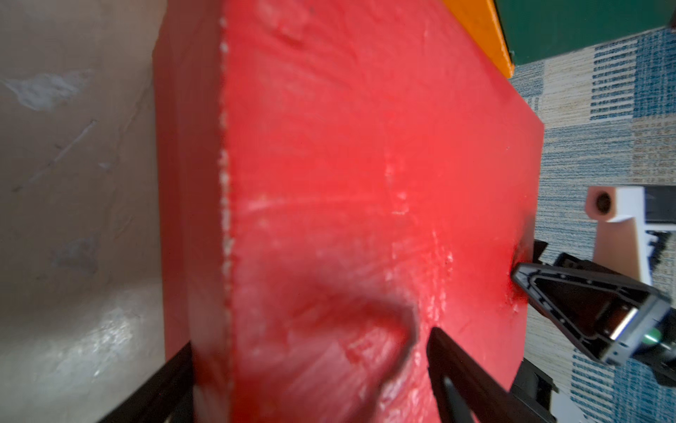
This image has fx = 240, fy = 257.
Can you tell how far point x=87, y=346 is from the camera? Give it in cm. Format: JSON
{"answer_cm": 11.4}
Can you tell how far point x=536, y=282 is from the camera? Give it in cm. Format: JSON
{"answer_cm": 21.2}
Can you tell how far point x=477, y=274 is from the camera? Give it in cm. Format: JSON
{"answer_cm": 14.8}
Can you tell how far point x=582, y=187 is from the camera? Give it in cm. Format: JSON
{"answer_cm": 55.6}
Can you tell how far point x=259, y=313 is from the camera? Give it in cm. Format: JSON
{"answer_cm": 5.6}
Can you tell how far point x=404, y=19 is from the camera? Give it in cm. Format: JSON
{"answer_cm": 8.1}
